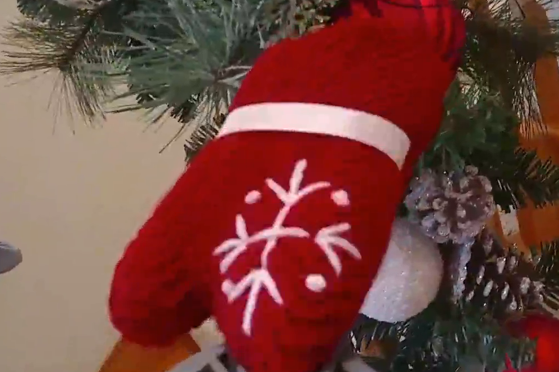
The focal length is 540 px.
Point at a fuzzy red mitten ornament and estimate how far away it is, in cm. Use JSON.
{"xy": [268, 239], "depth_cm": 10.5}
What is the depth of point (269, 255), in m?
0.102
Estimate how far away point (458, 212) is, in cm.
28.6
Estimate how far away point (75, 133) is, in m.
1.620
